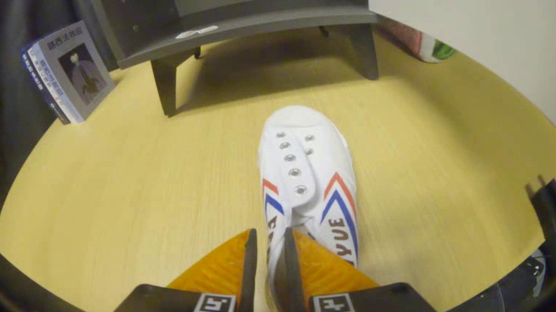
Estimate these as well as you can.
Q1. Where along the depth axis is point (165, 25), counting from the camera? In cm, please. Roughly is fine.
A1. Looks like 34 centimeters.

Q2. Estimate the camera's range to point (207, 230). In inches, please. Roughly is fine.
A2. That's 8 inches.

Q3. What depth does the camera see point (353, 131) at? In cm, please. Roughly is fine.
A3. The depth is 27 centimeters.

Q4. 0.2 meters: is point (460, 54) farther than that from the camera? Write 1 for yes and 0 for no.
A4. 1

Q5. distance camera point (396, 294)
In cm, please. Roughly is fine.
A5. 7 centimeters from the camera.

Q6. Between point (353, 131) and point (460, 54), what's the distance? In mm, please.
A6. My estimate is 444 millimeters.

